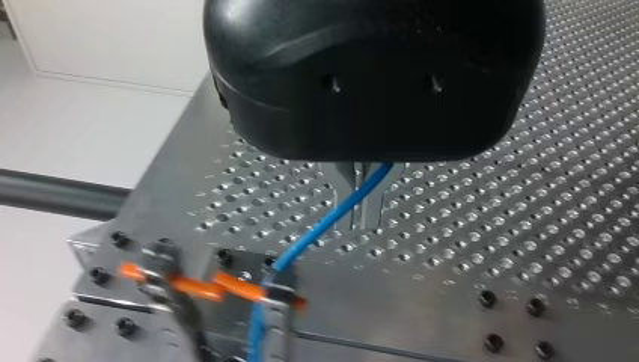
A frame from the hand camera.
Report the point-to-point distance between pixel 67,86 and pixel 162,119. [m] ~0.38 m.
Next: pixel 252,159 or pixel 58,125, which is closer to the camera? Pixel 252,159.
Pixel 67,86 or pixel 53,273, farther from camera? Pixel 67,86.
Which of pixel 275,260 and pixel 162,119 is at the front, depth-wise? Pixel 275,260.
